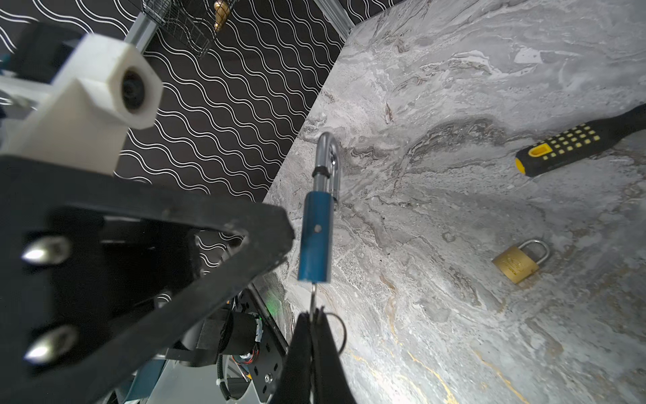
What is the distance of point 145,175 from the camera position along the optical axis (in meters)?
0.53

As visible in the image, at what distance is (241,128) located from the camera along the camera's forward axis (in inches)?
24.55

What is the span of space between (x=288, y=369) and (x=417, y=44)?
1.751 feet

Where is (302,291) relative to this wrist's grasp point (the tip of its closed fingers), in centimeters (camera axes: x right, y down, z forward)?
(-1.5, 10.3, 29.5)

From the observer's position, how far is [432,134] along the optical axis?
0.33 metres

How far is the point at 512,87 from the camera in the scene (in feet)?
0.91

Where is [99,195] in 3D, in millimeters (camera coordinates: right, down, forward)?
(-60, 0, 64)

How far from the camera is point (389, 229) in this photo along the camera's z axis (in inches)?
12.58

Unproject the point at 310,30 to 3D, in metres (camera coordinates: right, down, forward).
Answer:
(-0.004, -0.464, 0.675)

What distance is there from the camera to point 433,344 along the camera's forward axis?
9.14 inches

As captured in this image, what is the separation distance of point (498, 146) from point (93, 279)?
0.35 m

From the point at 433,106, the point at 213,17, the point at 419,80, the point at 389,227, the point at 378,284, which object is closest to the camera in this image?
the point at 378,284

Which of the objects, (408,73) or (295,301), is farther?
(408,73)

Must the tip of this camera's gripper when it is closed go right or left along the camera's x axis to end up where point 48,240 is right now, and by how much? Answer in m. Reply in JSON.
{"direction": "left", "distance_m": 0.067}

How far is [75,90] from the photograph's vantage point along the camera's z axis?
9.5cm

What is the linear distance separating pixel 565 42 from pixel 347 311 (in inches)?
15.67

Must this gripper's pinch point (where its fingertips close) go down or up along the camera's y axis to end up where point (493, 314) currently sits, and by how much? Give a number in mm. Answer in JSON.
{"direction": "down", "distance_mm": 52}

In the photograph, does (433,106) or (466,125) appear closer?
(466,125)

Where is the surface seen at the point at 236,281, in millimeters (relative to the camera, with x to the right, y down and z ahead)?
(-24, 25, 71)

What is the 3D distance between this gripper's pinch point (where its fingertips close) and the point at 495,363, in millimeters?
209

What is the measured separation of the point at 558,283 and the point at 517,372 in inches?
3.03

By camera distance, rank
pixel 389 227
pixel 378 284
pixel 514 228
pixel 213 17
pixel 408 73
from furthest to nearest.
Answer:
pixel 213 17
pixel 408 73
pixel 389 227
pixel 378 284
pixel 514 228

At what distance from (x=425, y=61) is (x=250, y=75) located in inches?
16.93

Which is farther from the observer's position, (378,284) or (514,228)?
(378,284)

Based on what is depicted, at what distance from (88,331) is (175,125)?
1.892 ft

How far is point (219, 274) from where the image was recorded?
70 millimetres

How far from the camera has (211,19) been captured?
1.749 feet
